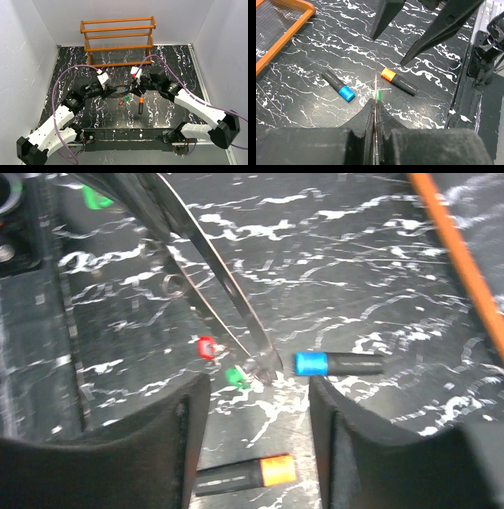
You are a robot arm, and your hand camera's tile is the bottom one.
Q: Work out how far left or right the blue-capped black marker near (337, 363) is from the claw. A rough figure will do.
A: Right: 3 inches
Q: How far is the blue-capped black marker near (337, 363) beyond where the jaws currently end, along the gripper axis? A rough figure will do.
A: 5 inches
